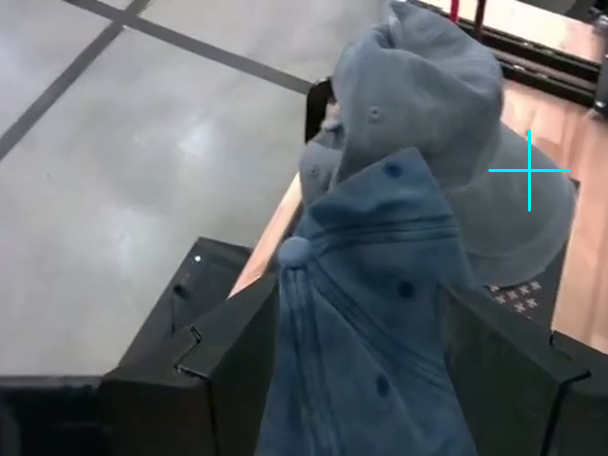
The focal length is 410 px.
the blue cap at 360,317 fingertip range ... 86 mm
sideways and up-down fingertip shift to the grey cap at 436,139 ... right 55 mm / up 24 mm
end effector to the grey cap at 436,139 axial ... 147 mm
